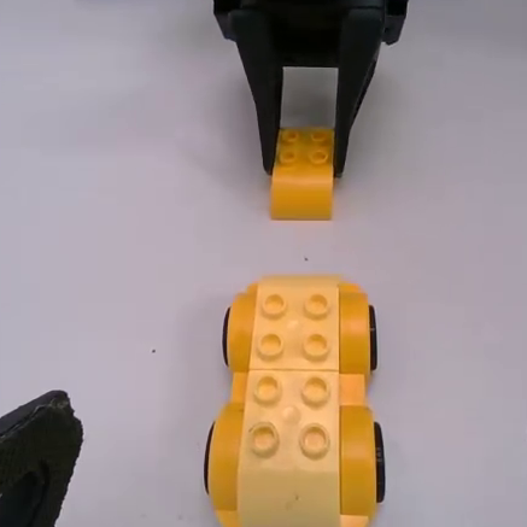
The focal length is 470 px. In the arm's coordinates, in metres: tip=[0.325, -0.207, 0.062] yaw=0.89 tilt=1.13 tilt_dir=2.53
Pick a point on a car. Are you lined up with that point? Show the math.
Car: pixel (293, 403)
Where the gripper would land, going straight down: (330, 485)
Error right in the image ≈ -0.010 m
Error up in the image ≈ 0.024 m
Image right, in the arm's axes = (cos(yaw), sin(yaw)) = (cos(0.89), sin(0.89)) = (0.629, 0.777)
Image up, in the arm's axes = (-sin(yaw), cos(yaw)) = (-0.777, 0.629)
Move = error right × image right + error up × image up = -0.010 × (0.629, 0.777) + 0.024 × (-0.777, 0.629) = (-0.025, 0.007) m
Target = tip + move = (0.325, -0.207) + (-0.025, 0.007) = (0.300, -0.200) m
Distance to move = √((-0.025)² + 0.007²) = 0.026 m
Lined up (within 0.02 m)? 0.026 ≥ 0.02, so no
